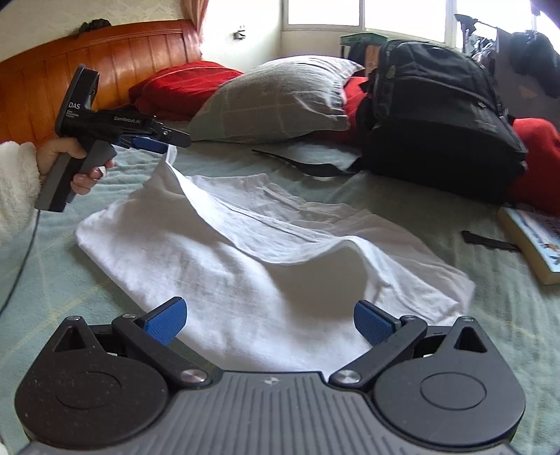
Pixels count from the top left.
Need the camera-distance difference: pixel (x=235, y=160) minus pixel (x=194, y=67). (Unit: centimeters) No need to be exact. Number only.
-38
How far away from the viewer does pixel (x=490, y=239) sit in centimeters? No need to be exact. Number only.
25
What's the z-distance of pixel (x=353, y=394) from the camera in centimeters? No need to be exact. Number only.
5
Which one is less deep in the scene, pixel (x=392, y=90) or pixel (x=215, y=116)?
pixel (x=392, y=90)
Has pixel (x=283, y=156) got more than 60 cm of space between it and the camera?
no
